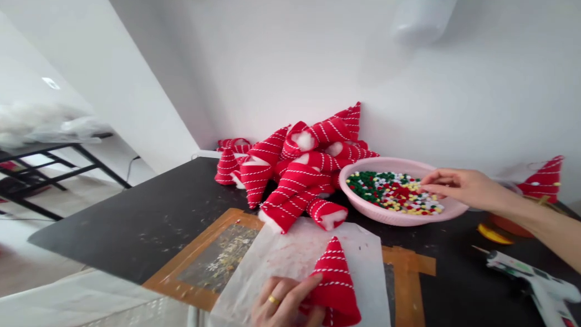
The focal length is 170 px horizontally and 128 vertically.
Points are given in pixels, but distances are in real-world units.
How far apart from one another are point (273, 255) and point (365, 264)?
17.4 centimetres

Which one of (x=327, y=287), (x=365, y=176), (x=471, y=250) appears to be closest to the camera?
(x=327, y=287)

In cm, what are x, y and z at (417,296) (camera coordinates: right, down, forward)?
(20.2, 28.4, 22.4)

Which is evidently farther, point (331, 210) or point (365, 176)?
point (365, 176)

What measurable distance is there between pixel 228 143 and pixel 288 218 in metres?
0.537

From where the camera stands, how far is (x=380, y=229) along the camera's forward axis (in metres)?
0.355

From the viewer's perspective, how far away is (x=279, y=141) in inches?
19.08

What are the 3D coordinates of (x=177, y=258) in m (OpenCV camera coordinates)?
(-0.212, 0.243, 0.348)

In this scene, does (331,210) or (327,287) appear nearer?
(327,287)

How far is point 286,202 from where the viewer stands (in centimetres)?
38.0

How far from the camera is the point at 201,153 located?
79.8 centimetres

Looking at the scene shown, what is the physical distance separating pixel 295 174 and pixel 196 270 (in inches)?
11.54

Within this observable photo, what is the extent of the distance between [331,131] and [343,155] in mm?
86

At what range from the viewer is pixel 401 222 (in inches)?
11.83

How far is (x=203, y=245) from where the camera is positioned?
0.370 m

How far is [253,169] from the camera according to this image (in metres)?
0.447

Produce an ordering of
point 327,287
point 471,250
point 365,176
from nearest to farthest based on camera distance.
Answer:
point 327,287 → point 471,250 → point 365,176

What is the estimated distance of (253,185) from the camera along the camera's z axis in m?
0.470

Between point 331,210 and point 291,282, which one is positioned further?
point 331,210

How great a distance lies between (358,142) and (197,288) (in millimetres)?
565

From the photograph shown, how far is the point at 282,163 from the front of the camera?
0.476m

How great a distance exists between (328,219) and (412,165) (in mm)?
302

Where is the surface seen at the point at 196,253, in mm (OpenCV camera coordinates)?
(-182, 236, 351)
